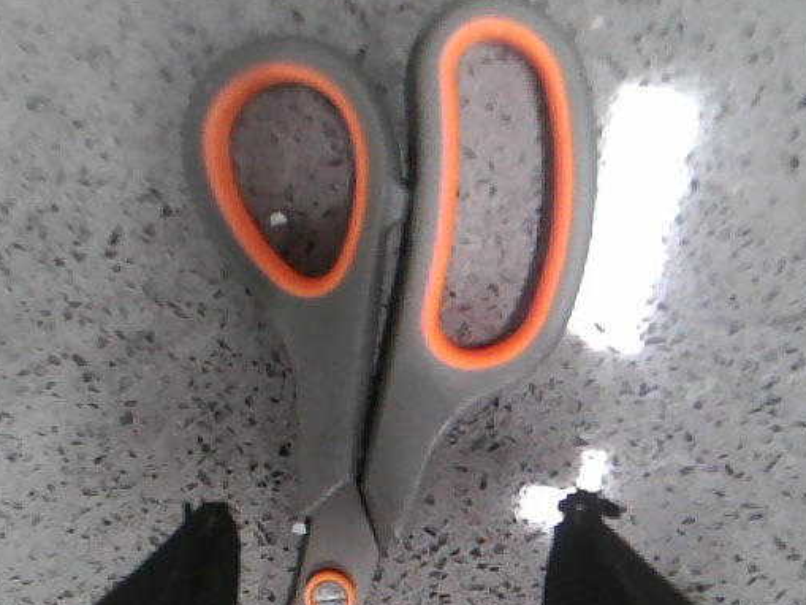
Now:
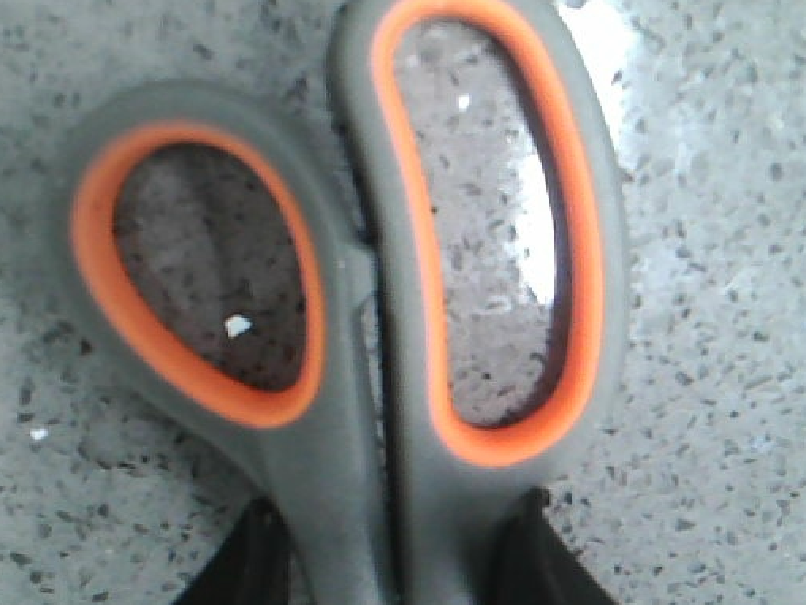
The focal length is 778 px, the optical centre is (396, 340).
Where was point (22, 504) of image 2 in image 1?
[92, 319]
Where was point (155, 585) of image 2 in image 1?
[174, 402]
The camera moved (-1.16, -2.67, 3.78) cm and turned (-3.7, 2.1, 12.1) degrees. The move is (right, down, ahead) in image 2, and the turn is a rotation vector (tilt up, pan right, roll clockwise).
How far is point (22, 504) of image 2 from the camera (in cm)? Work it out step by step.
In image 1: (92, 319)
Lens distortion: small
Corrected for the turn = (92, 319) rotated by (3.7, -2.1, -12.1) degrees = (56, 337)
Parallax in y = 337 - 504 = -167 px
Pixels from centre = 337 - 340 = -3 px
Depth = (focal length * move down - pixels from centre * move ahead) / parallax = (778 * (-2.67) - (-3) * 3.78) / (-167) = (-2077.26 - (-11.34)) / (-167) = -2065.92 / (-167) = 12.4 cm
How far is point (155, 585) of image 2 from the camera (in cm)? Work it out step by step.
In image 1: (174, 402)
Lens distortion: small
Corrected for the turn = (174, 402) rotated by (3.7, -2.1, -12.1) degrees = (157, 401)
Parallax in y = 401 - 585 = -184 px
Pixels from centre = 401 - 340 = 61 px
Depth = (focal length * move down - pixels from centre * move ahead) / parallax = (778 * (-2.67) - 61 * 3.78) / (-184) = (-2077.26 - 230.58) / (-184) = -2307.84 / (-184) = 12.5 cm
